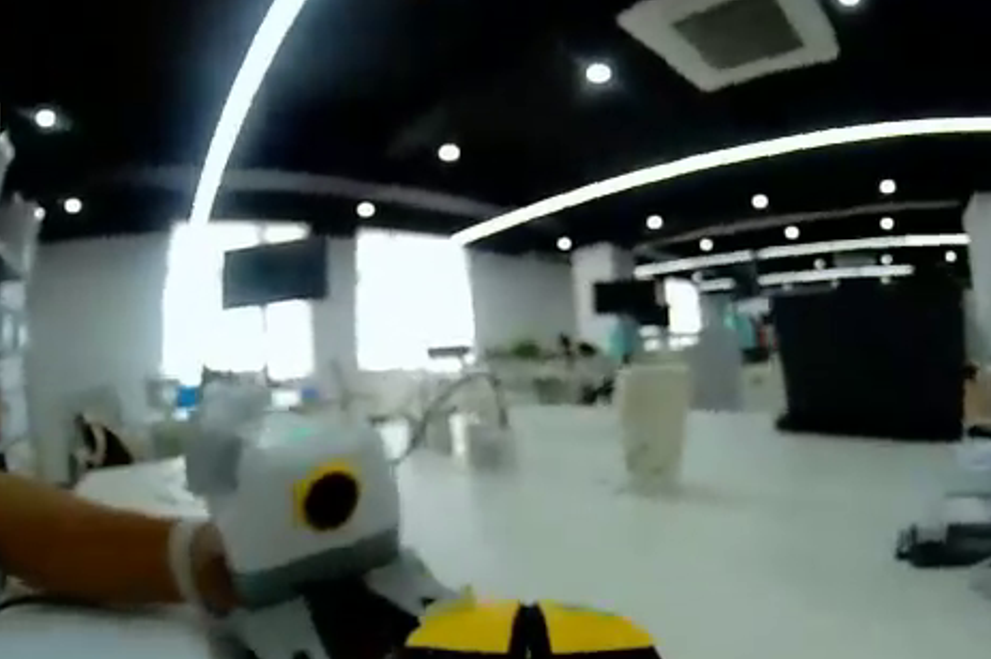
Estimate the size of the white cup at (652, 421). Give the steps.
Actual span ≈ 12.5 cm
Opposite edges: (652, 364), (652, 491)
Span in the image = 491 - 364 = 127 px
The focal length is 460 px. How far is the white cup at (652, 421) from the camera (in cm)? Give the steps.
Depth = focal length * actual span / span in the image = 460 * 12.5 / 127 = 45.3 cm
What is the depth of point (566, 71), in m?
2.616
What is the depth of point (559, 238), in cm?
666.2
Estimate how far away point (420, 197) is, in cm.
456.7
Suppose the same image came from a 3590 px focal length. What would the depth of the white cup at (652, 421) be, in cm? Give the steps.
Depth = focal length * actual span / span in the image = 3590 * 12.5 / 127 = 353.3 cm
